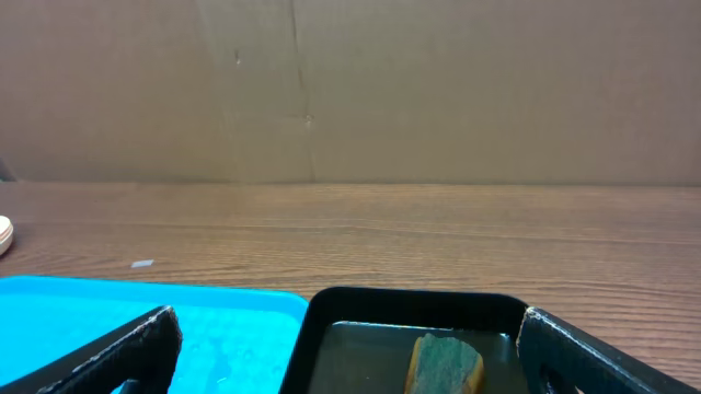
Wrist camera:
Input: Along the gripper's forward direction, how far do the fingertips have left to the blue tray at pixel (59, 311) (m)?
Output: about 0.219 metres
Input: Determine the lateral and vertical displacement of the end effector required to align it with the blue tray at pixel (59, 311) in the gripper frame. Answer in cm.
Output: left by 31.2 centimetres, down by 20.0 centimetres
